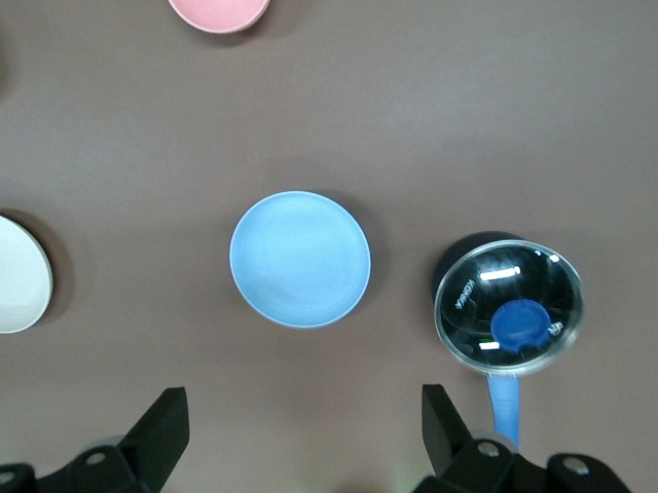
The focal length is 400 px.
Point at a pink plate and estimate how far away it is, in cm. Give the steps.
Position in the image: (211, 15)
Opposite edges: (181, 16), (259, 16)
Apparent size = 259 - 181 = 78 px
Physical size ≈ 9.8 cm
Distance = focal length · physical size / apparent size = 400 · 9.8 / 78 = 50.3 cm
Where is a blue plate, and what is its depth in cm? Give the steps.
Position in the image: (300, 252)
Opposite edges: (249, 209), (350, 309)
Apparent size = √((350 - 249)² + (309 - 209)²) = 142 px
Physical size ≈ 19.8 cm
Distance = focal length · physical size / apparent size = 400 · 19.8 / 142 = 55.8 cm
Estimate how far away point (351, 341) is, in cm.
59.5
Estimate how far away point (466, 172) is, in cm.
52.1
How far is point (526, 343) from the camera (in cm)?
45.4
